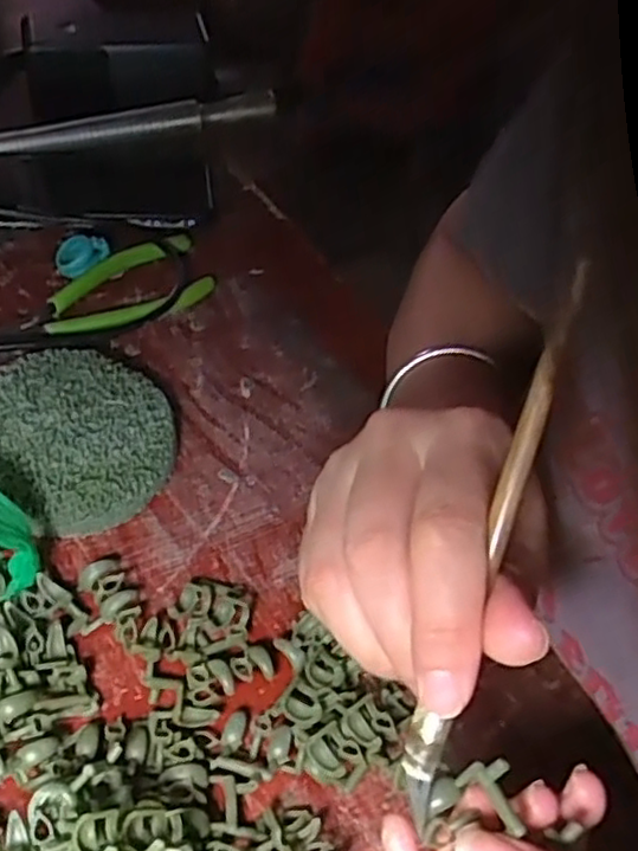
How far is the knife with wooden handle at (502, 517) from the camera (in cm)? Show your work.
Opposite edges: (580, 261), (513, 836)
True span ≈ 15.3 cm
Apparent span = √((580 − 513)² + (836 − 261)²) = 579 px
Focal length ≈ 780 px
Depth = focal length × true span ÷ apparent span = 780 × 15.3 ÷ 579 = 20.6 cm
